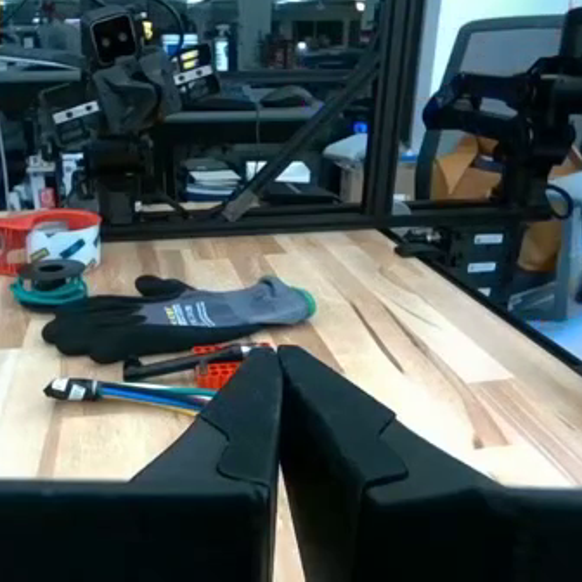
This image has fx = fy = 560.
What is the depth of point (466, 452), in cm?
35.8
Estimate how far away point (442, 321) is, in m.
0.532
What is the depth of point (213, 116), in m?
1.098
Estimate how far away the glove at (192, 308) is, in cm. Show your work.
Actual size: about 24.3 cm
Edge pixels: (43, 333), (303, 290)
Size in pixels = sqrt((303 - 43)^2 + (333 - 290)^2) = 264 px
Distance = focal length * actual size / size in pixels = 560 * 24.3 / 264 = 51.5 cm
